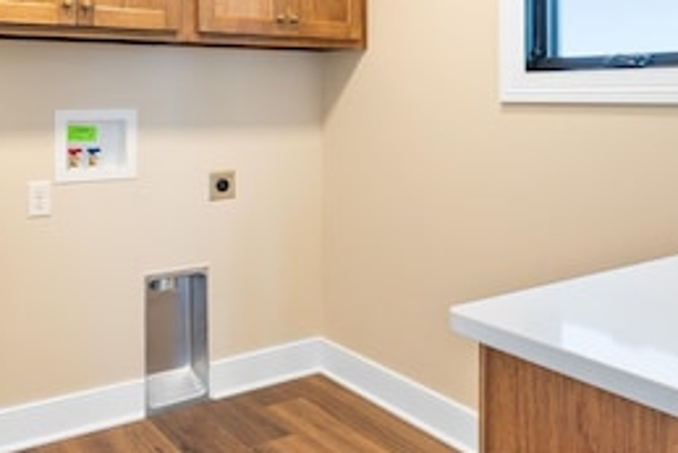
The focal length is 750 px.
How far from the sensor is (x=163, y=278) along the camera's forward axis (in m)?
2.90

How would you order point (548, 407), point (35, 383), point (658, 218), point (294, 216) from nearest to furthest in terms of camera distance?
1. point (548, 407)
2. point (658, 218)
3. point (35, 383)
4. point (294, 216)

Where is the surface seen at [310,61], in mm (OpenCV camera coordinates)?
(-130, -718, 3145)

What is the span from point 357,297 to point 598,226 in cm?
117

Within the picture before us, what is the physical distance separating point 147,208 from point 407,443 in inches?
48.8

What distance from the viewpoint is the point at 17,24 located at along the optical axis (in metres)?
2.13

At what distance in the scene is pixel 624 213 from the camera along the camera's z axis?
2.13 m

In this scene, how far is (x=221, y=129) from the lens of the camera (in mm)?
2930

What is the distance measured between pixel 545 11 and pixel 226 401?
186 cm

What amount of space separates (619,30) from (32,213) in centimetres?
199

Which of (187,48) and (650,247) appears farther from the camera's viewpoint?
(187,48)

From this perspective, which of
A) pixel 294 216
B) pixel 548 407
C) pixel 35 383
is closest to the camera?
pixel 548 407

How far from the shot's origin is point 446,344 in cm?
276

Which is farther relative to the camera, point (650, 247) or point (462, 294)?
point (462, 294)

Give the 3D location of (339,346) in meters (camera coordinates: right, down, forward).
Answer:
(-0.01, 0.48, 3.25)

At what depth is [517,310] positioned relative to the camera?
1.13 meters

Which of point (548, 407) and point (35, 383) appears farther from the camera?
point (35, 383)

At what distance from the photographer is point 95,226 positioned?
2.70m

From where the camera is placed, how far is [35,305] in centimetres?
262

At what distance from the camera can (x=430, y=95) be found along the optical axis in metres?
2.67

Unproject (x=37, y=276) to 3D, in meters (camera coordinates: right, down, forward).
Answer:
(-1.05, 0.16, 2.60)

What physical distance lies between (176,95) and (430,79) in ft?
3.16

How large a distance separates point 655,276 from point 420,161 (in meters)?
1.47
